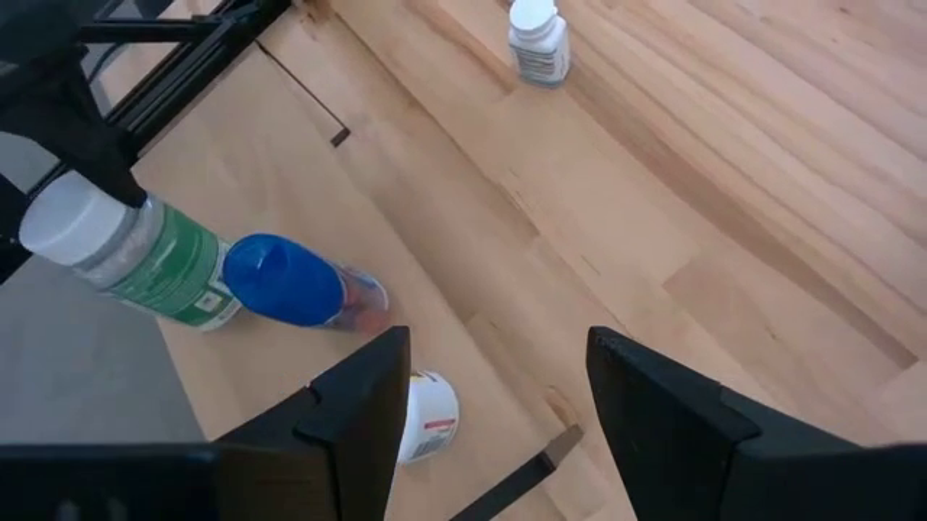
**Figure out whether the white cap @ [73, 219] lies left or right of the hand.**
left

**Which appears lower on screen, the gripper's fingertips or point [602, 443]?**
point [602, 443]

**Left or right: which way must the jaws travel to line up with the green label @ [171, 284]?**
left

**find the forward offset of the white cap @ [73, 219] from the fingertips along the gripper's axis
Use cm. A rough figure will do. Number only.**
13

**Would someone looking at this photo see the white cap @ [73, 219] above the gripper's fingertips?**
yes

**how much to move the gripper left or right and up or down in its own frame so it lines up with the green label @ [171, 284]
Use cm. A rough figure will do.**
18 to the left, 5 down

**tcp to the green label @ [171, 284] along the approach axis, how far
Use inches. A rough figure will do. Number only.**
6

